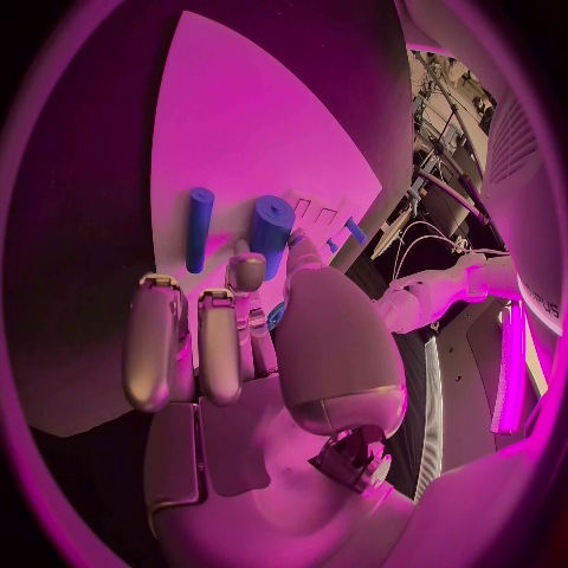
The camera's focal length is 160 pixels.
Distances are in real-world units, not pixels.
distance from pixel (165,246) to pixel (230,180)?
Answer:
6.0 centimeters.
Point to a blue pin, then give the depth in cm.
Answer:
(199,228), 8.9 centimeters
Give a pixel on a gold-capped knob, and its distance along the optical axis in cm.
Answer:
Gold-capped knob not found.
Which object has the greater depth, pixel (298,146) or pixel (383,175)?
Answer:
Pixel (383,175).
